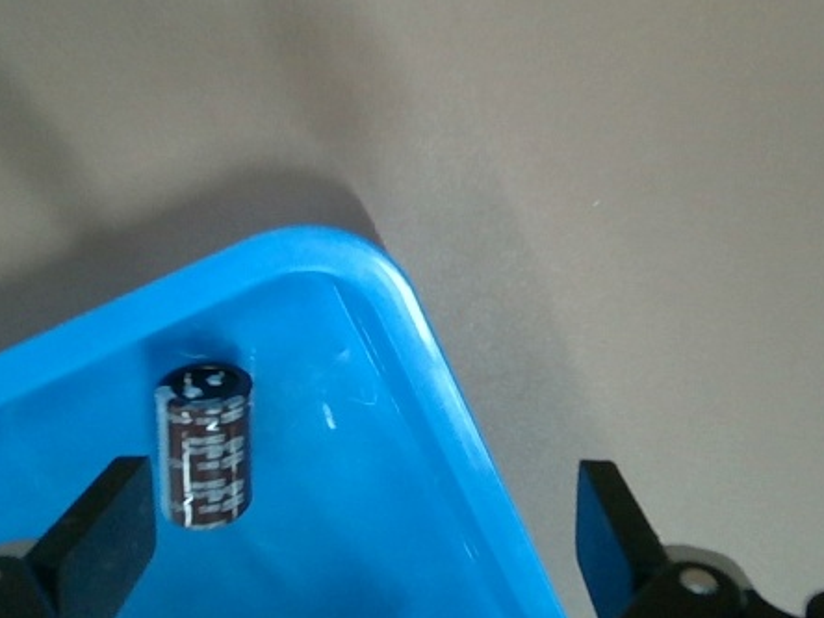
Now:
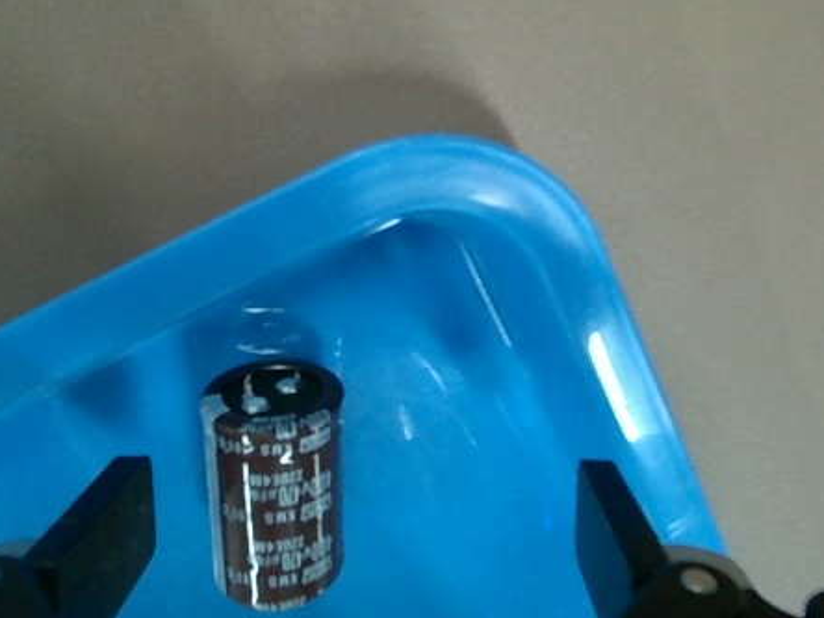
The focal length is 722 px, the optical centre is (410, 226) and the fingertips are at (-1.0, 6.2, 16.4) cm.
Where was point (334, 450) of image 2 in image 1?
[245, 421]
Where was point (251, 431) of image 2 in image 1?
[189, 409]
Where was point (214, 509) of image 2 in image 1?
[164, 462]
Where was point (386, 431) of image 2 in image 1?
[285, 411]
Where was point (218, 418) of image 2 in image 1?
[168, 401]
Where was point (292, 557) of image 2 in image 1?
[216, 493]
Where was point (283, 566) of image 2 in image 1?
[209, 499]
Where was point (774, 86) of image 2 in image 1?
[547, 186]
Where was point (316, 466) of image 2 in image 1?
[232, 432]
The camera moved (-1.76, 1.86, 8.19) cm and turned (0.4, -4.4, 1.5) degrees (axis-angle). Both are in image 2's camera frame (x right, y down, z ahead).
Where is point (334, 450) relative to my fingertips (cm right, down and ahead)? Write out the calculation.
Same point in image 1: (245, 421)
Lens distortion: small
With the camera's turn undone = (245, 421) rotated by (-0.4, 4.4, -1.5) degrees = (307, 427)
Parallax in x = 307 − 334 = -27 px
Pixels from centre = 307 − 410 = -103 px
Depth = (focal length × move right − pixels from centre × move ahead) / parallax = (722 × (-1.76) − (-103) × 8.19) / (-27) = (-1270.72 − (-843.57)) / (-27) = -427.15 / (-27) = 15.8 cm
Right of the camera = (x − centre x) × depth / focal length = (334 − 410) × 15.8 / 722 = -1.7 cm
Down from the camera = (y − centre y) × depth / focal length = (450 − 226) × 15.8 / 722 = 4.9 cm
Offset = (right, down, depth) − fingertips = (-1.7, 4.9, 15.8) − (-1.0, 6.2, 16.4) = (-0.7, -1.3, -0.6) cm
If I closed now, would that point be between the fingertips? maybe
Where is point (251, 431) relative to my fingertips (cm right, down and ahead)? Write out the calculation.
Same point in image 1: (189, 409)
Lens distortion: small
With the camera's turn undone = (189, 409) rotated by (-0.4, 4.4, -1.5) degrees = (253, 416)
Parallax in y = 416 − 431 = -15 px
Pixels from centre = 416 − 226 = 190 px
Depth = (focal length × move down − pixels from centre × move ahead) / parallax = (722 × 1.86 − 190 × 8.19) / (-15) = (1342.92 − 1556.1) / (-15) = -213.18 / (-15) = 14.2 cm
Right of the camera = (x − centre x) × depth / focal length = (251 − 410) × 14.2 / 722 = -3.1 cm
Down from the camera = (y − centre y) × depth / focal length = (431 − 226) × 14.2 / 722 = 4.0 cm
Offset = (right, down, depth) − fingertips = (-3.1, 4.0, 14.2) − (-1.0, 6.2, 16.4) = (-2.1, -2.2, -2.2) cm
If I closed now, would that point be between the fingertips? no
